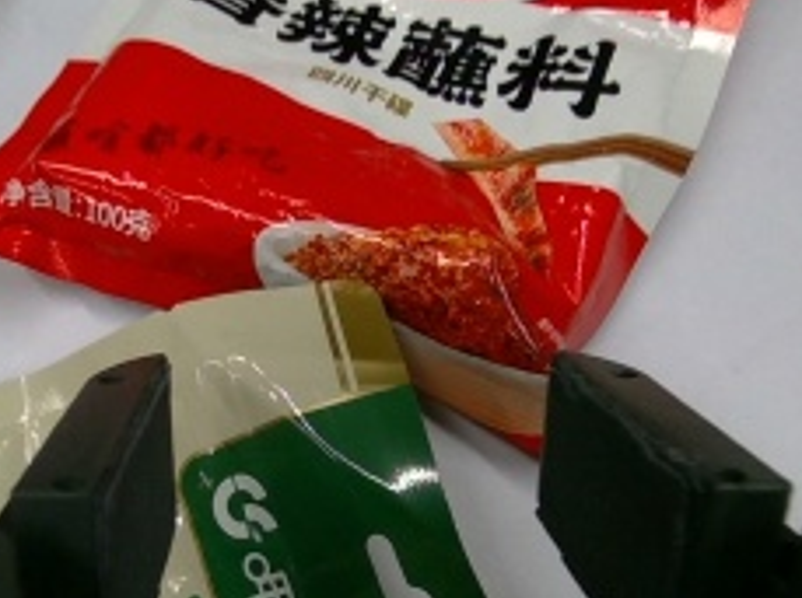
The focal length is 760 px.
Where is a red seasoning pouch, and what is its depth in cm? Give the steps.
Position in the image: (393, 113)
Endpoints: (139, 10), (666, 199)
Span in pixels = √((666 - 139)² + (199 - 10)²) = 560 px
Physical span ≈ 13.3 cm
Depth = focal length · physical span / span in pixels = 760 · 13.3 / 560 = 18.1 cm
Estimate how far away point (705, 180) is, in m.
0.181
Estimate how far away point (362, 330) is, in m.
0.137
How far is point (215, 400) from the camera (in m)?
0.139
